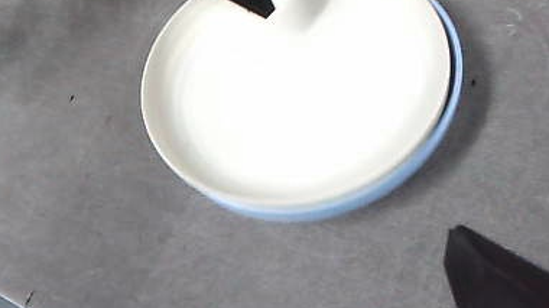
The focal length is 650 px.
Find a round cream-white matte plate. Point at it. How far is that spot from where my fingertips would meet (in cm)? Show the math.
Where the fingertips would meet: pixel (211, 248), depth ≈ 12.3 cm
Round cream-white matte plate: pixel (289, 109), depth ≈ 43.9 cm
Ahead = object depth - fingertip depth = 43.9 - 12.3 = 31.6 cm
Right of the fingertips ≈ 5.5 cm
Down from the fingertips ≈ -1.8 cm
Straight-line distance = sqrt(ahead^2 + right^2 + down^2) = sqrt(31.6^2 + 5.5^2 + (-1.8)^2) = 32.1 cm
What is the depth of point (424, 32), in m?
0.42
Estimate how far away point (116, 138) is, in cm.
48.9
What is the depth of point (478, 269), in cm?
10.7
